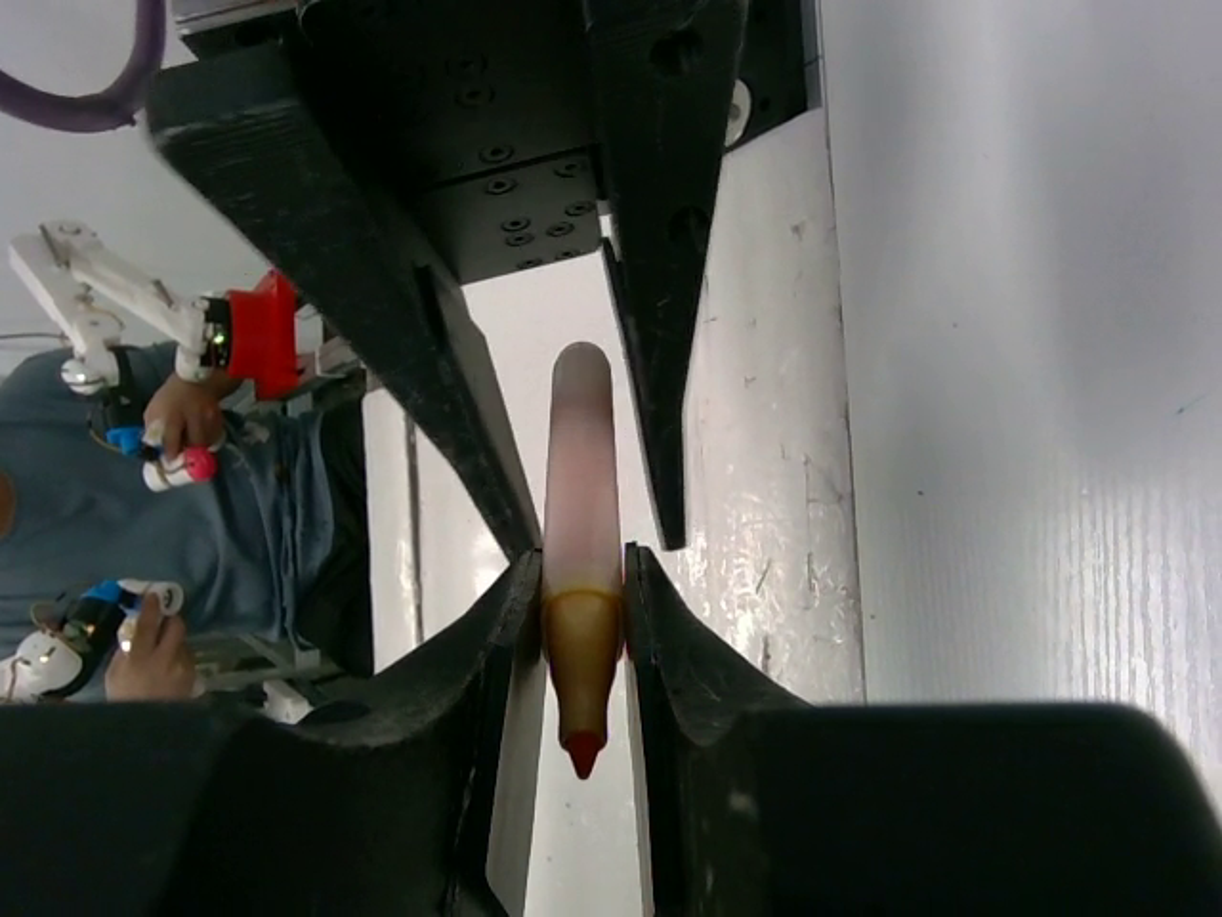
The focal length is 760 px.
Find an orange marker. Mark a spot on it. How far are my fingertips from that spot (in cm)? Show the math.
Where the fingertips would meet: at (588, 561), depth: about 14.9 cm
Orange marker: at (583, 554), depth: about 13.2 cm
Ahead = object depth - fingertip depth = 13.2 - 14.9 = -1.7 cm
Right of the fingertips: about 0.0 cm
Down from the fingertips: about -0.3 cm
Straight-line distance = sqrt(ahead^2 + right^2 + down^2) = sqrt((-1.7)^2 + 0.0^2 + (-0.3)^2) = 1.7 cm
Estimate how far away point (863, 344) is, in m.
0.299
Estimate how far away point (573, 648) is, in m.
0.121
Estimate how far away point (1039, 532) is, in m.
0.246
